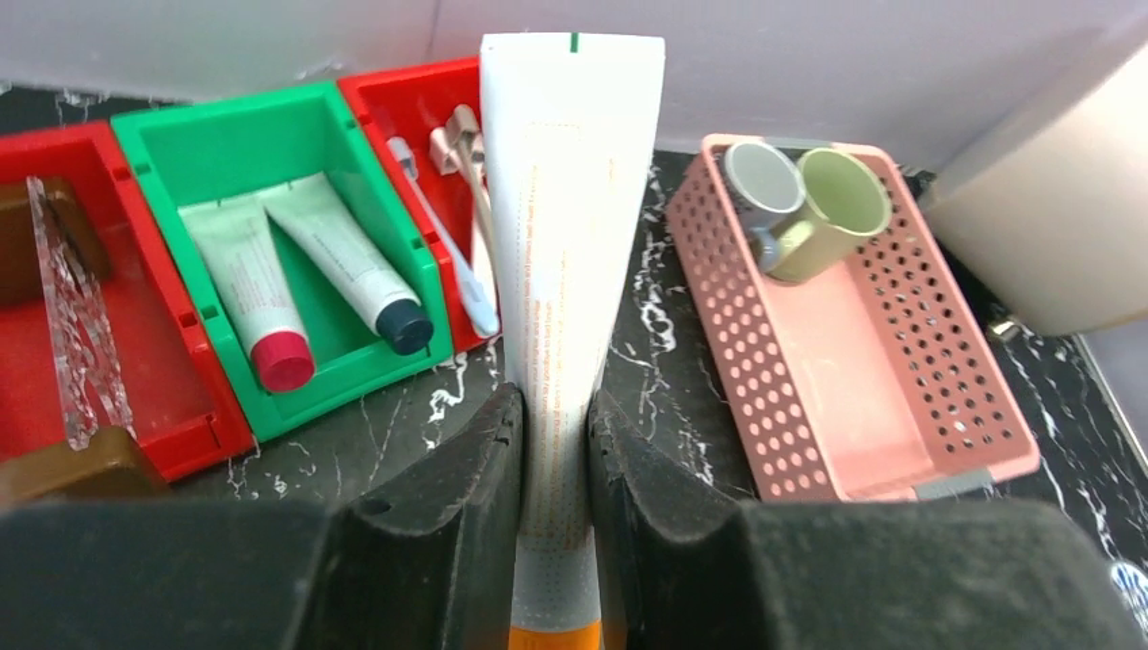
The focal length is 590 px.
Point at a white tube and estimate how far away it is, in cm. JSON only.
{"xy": [305, 206], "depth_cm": 38.5}
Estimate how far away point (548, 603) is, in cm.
14.1
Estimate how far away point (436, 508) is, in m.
0.074
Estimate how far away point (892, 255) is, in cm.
52.5
